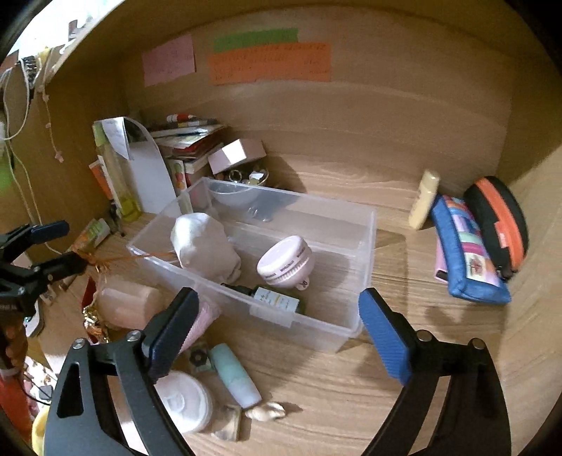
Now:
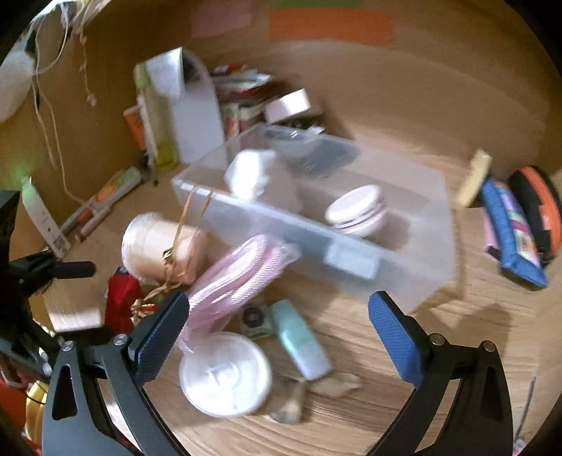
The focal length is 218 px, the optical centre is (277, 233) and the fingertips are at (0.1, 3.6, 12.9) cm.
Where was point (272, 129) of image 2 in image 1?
[214, 181]
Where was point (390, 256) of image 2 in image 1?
[301, 319]
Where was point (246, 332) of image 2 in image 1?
[193, 369]
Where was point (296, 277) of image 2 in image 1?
[232, 323]
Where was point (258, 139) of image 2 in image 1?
[204, 192]
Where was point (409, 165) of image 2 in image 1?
[344, 204]
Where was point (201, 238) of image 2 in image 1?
[153, 297]
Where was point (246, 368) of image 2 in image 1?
[190, 398]
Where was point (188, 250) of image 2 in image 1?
[142, 308]
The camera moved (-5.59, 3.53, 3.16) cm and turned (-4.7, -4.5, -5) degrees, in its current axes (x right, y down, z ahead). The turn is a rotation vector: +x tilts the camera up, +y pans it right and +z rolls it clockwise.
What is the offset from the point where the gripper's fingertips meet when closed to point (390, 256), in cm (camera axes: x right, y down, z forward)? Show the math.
Match in image 1: (301, 319)
Lens distortion: too large to triangulate
Estimated depth ≈ 12.6 cm
Right of the camera ≈ 7.3 cm
Down from the camera ≈ 1.5 cm
Offset = (right, down, depth) - fingertips = (7.3, 1.5, 12.6) - (0.1, 3.6, 12.9) = (7.2, -2.1, -0.3) cm
Between the fingers? no
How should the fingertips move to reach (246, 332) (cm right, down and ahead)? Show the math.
Match in image 1: (193, 369)
Lens distortion: too large to triangulate
Estimated depth ≈ 15.8 cm
Right of the camera ≈ -2.4 cm
Down from the camera ≈ 7.8 cm
Offset = (right, down, depth) - fingertips = (-2.4, 7.8, 15.8) - (0.1, 3.6, 12.9) = (-2.5, 4.2, 2.9) cm
Between the fingers? no
